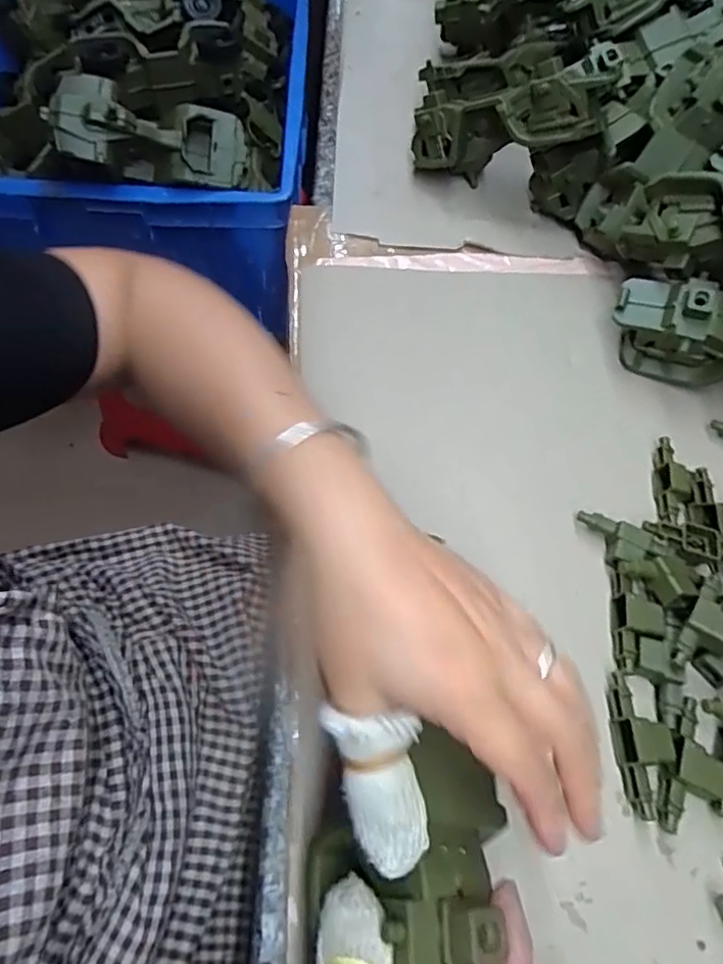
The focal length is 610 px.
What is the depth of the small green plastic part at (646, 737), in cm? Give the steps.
Edge pixels: (623, 675), (650, 821)
Actual span ≈ 8.1 cm
Apparent span = √((650 - 623)² + (821 - 675)²) = 148 px
Depth = focal length × actual span / apparent span = 610 × 8.1 / 148 = 33.4 cm
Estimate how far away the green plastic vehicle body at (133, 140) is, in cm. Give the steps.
Edge pixels: (42, 111), (248, 170)
Actual span ≈ 20.3 cm
Apparent span = √((248 - 42)² + (170 - 111)²) = 214 px
Depth = focal length × actual span / apparent span = 610 × 20.3 / 214 = 57.9 cm
